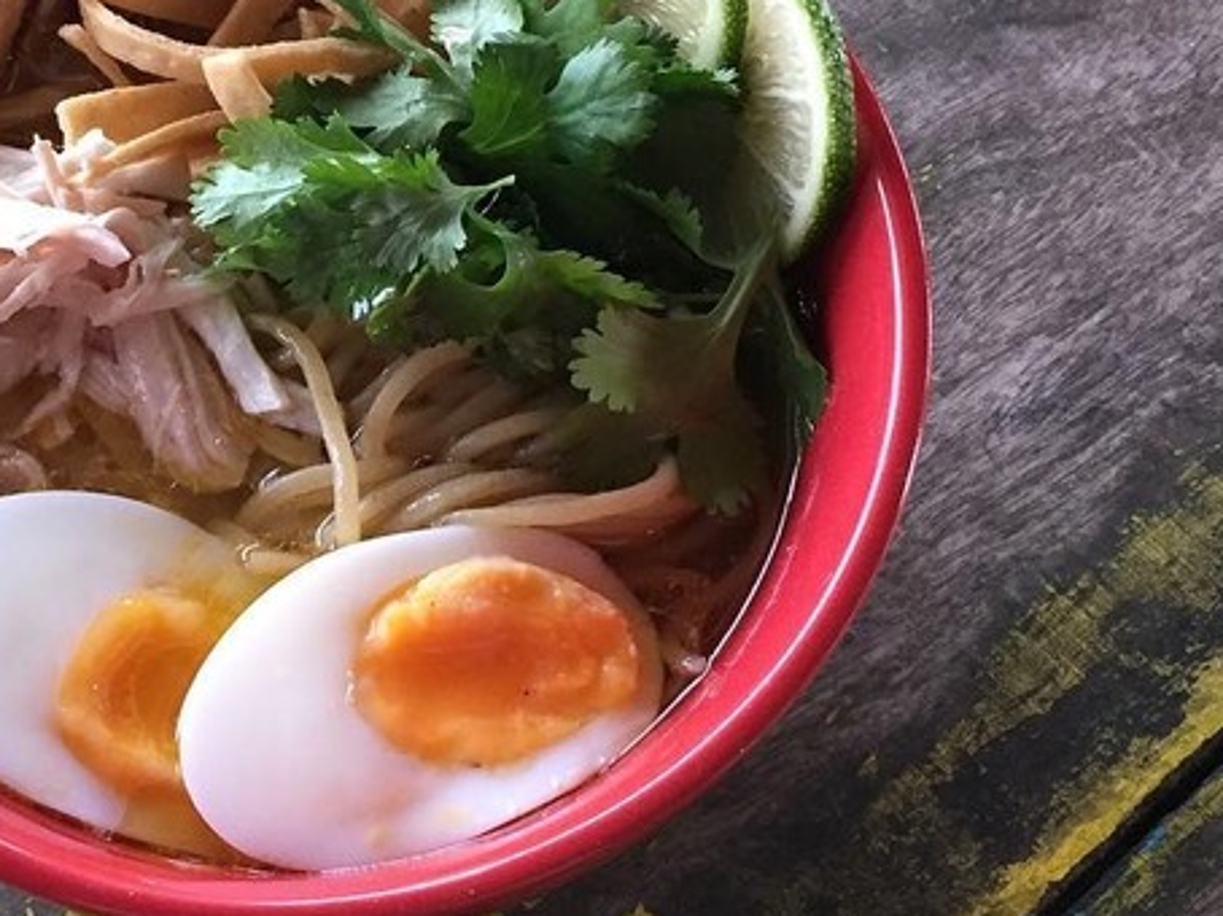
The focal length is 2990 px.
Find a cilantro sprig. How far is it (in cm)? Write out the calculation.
Location: (532, 208)
Edges: (284, 84), (822, 370)
Apparent size = sqrt((822 - 284)**2 + (370 - 84)**2) = 609 px
Actual size ~ 7.1 cm
Distance = focal length * actual size / apparent size = 2990 * 7.1 / 609 = 34.9 cm
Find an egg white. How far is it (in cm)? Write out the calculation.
Location: (329, 753)
Edges: (184, 769), (653, 629)
Apparent size = sqrt((653 - 184)**2 + (769 - 629)**2) = 489 px
Actual size ~ 5.6 cm
Distance = focal length * actual size / apparent size = 2990 * 5.6 / 489 = 34.2 cm
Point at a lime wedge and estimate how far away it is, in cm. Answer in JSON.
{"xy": [793, 92], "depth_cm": 34.0}
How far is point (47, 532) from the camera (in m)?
0.352
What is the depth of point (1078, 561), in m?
0.373
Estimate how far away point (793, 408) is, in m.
0.354
